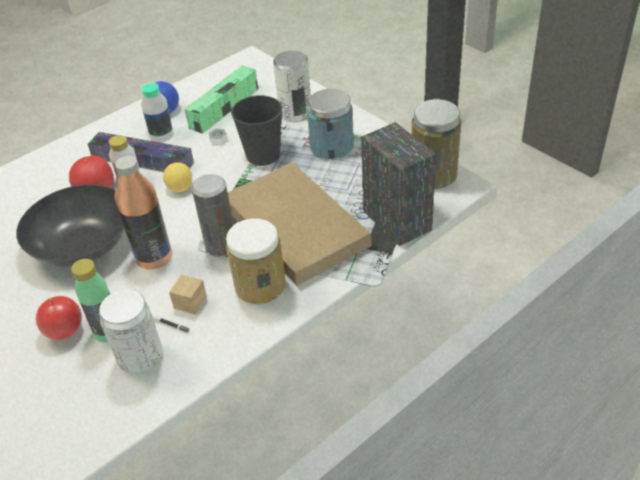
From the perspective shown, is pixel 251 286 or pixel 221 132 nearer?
pixel 251 286

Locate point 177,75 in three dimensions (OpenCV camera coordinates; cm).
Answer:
(-57.7, -66.6, 311.3)

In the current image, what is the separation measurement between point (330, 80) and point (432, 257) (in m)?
1.037

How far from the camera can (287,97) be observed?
1447mm

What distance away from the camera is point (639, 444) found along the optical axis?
1.315 meters

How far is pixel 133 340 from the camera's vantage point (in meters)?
1.024

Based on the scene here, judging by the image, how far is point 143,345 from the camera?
1.040 meters

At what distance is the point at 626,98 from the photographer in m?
2.807

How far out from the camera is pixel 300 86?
4.704 feet

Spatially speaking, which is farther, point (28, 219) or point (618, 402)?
point (28, 219)

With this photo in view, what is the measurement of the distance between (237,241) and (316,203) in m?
0.211

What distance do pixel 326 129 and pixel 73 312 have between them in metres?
0.528

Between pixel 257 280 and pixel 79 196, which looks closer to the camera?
pixel 257 280

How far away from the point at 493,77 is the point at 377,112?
495 mm

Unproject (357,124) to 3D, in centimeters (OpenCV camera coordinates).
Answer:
(7.2, -22.1, 147.0)

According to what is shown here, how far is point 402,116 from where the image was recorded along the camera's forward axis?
9.228ft

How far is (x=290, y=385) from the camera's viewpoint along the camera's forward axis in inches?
78.30
